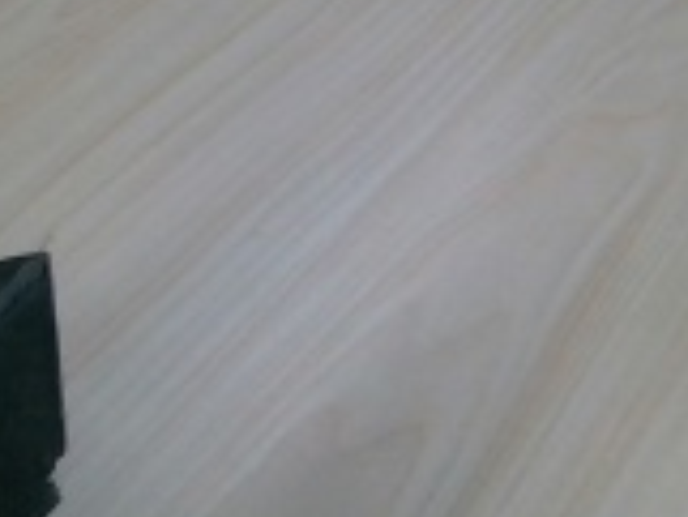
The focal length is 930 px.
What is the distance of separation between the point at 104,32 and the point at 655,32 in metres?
0.191

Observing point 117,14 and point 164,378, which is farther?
point 117,14

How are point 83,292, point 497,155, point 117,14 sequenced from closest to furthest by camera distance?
point 83,292, point 497,155, point 117,14

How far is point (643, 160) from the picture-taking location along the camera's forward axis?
0.295 m

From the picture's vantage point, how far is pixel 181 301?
0.866ft

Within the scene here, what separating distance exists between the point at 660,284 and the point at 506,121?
7.1cm

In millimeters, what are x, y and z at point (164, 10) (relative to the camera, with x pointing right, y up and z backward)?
(-63, 86, -321)

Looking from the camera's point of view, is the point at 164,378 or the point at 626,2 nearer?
the point at 164,378

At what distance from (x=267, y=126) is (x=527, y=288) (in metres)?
0.097

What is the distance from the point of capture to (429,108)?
0.991 feet

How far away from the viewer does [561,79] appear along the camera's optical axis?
31.1cm

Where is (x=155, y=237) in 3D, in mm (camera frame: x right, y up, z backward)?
(-56, 6, -274)

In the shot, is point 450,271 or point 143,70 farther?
point 143,70

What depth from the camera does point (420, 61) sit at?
0.313m

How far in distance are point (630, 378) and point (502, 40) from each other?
0.415 feet

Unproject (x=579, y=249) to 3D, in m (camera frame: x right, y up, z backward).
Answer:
(0.070, 0.003, -0.277)

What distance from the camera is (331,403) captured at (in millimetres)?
251

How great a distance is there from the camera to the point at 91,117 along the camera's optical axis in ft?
0.972

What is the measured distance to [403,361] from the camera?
257 mm

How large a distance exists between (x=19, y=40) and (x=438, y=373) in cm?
18.1

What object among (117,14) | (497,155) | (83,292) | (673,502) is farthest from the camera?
(117,14)

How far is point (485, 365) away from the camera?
0.846 ft

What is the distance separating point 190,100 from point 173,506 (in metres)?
0.132
